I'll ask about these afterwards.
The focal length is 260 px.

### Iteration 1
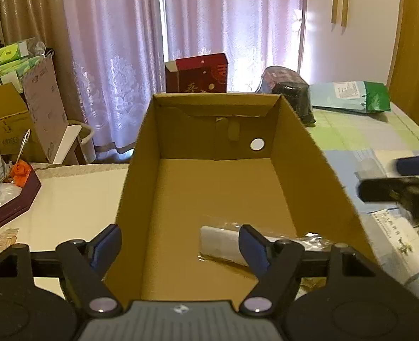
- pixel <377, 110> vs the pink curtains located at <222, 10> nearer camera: Pixel <377, 110>
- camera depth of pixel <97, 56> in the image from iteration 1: 1.33 m

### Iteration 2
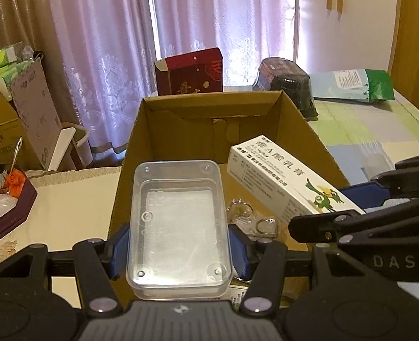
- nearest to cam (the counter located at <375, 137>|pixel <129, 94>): The counter located at <375, 137>

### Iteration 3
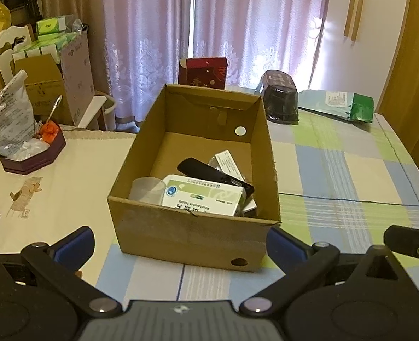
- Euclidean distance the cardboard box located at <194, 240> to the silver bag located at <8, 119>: 0.96 m
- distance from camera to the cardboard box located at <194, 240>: 0.33 m
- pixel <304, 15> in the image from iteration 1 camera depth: 1.25 m
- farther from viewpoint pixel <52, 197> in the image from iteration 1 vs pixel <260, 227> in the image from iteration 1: Pixel <52, 197> in the image from iteration 1
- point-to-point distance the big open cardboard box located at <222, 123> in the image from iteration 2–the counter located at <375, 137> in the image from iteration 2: 0.37 m
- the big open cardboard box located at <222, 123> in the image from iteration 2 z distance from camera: 0.39 m
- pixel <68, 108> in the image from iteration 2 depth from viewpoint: 1.48 m
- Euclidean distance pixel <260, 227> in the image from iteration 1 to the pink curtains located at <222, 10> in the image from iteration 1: 1.33 m
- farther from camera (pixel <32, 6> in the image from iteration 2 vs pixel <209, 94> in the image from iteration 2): Pixel <32, 6> in the image from iteration 2
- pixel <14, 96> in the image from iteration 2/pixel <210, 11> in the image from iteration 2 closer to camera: Pixel <14, 96> in the image from iteration 2
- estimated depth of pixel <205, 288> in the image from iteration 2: 0.12 m
